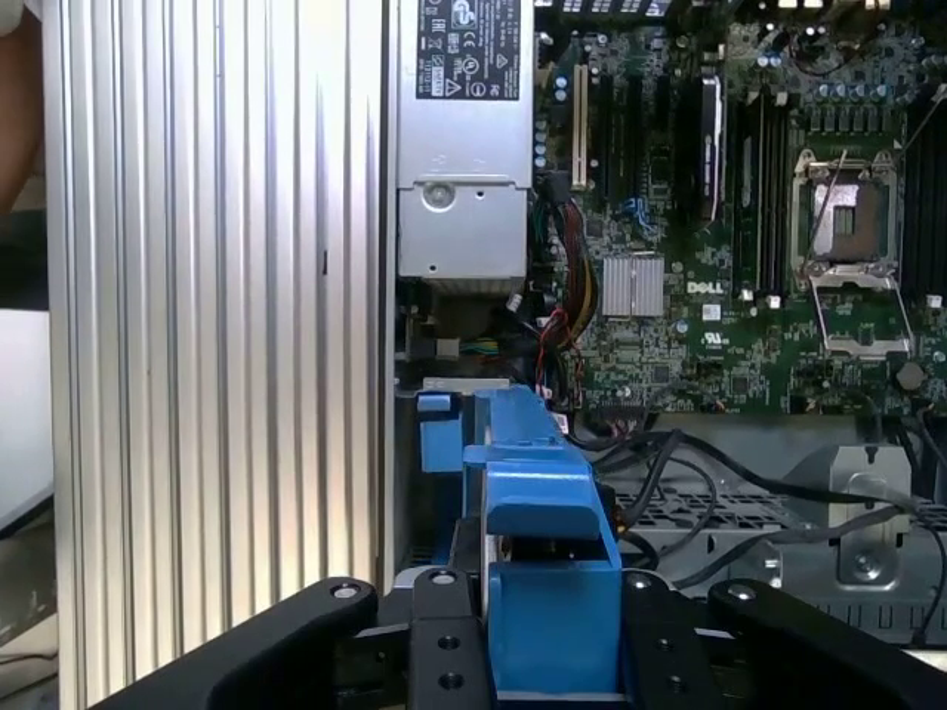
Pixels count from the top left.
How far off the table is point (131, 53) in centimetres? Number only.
0.0

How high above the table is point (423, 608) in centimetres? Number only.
34.9

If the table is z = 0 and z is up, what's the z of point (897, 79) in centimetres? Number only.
3.1

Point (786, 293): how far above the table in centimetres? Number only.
3.9

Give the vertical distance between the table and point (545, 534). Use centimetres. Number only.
35.0

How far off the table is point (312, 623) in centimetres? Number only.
35.6

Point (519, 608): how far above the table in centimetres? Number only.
35.4

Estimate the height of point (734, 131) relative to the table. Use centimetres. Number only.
3.8

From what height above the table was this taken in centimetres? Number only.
45.4

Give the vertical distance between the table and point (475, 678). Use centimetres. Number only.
37.1

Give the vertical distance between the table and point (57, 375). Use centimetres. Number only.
0.0

